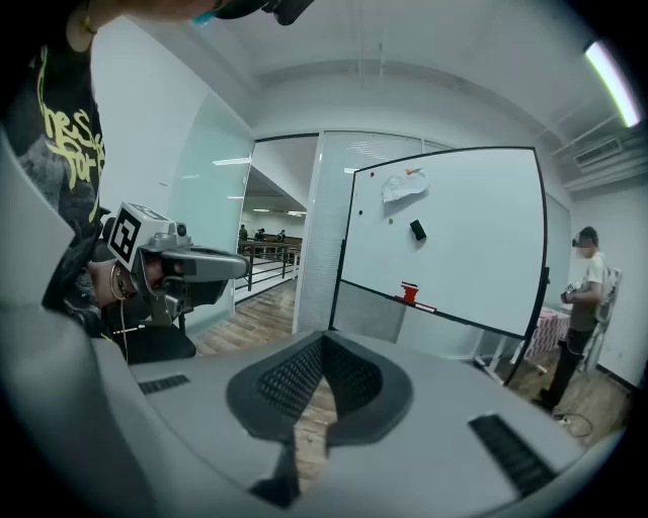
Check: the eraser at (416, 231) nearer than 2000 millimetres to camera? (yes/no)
Yes

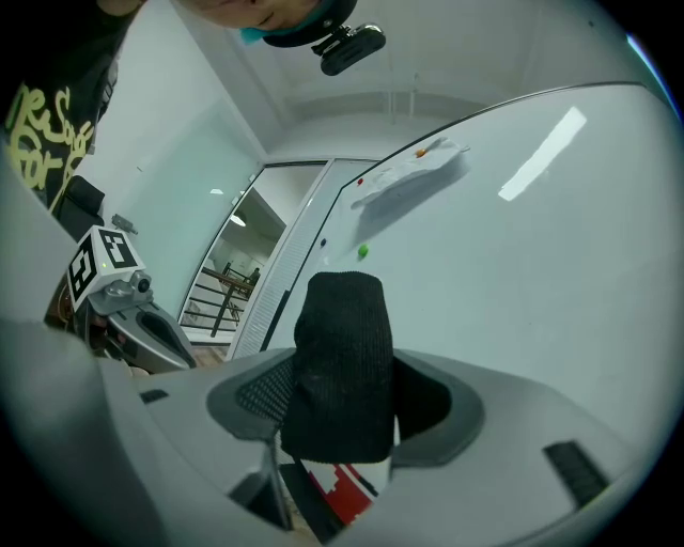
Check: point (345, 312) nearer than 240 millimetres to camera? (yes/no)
Yes

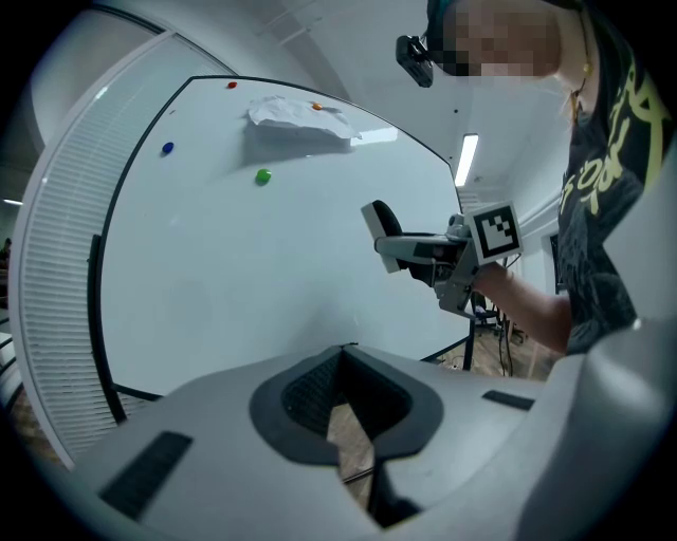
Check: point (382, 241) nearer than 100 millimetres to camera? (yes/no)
No

